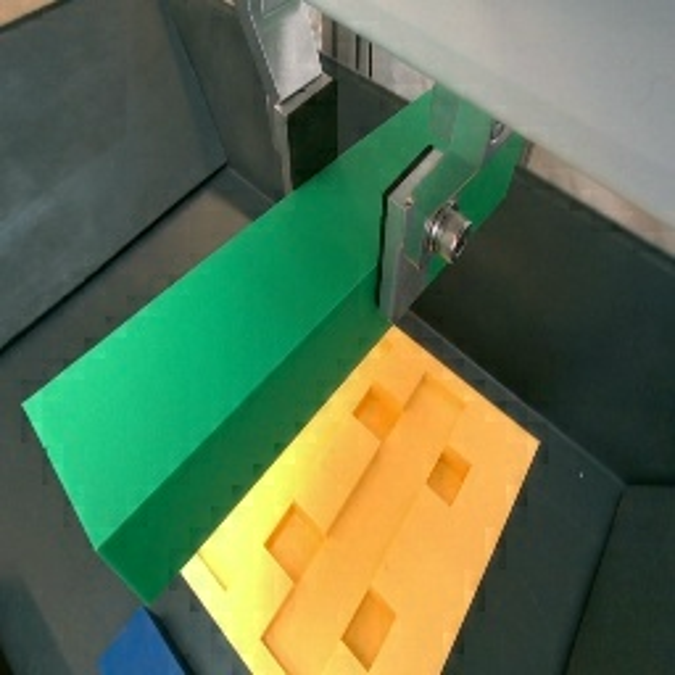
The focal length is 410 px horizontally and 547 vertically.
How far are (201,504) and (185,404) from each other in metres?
0.023

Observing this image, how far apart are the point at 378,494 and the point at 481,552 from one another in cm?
7.9

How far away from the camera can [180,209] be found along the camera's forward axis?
0.529 m

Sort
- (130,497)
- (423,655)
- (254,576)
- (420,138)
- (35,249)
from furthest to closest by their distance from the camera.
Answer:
(35,249) > (254,576) > (423,655) > (420,138) > (130,497)

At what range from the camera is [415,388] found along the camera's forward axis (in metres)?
0.351

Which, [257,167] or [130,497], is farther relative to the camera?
[257,167]

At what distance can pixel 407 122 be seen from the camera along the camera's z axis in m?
0.185

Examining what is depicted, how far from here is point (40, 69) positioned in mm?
452

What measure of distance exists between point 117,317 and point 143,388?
15.19 inches

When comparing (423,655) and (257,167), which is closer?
(423,655)

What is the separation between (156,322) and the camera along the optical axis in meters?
0.122

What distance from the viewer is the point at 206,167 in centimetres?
54.8

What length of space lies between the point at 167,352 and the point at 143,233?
442 millimetres

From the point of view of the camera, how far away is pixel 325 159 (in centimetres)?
16.3

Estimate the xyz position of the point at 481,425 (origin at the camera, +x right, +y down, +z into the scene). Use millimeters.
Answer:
(123, 54, 333)

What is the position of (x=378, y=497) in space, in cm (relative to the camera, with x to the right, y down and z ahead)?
(3.7, 9.3, 31.7)

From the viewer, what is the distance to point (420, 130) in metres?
0.181

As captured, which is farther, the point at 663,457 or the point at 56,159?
the point at 56,159

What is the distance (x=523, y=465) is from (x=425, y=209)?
0.823 ft

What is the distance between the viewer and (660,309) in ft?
0.972

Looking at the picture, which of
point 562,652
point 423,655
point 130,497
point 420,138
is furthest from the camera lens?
point 562,652

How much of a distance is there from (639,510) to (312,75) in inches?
14.56

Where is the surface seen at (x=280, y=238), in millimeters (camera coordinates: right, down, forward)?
(-17, -26, 143)
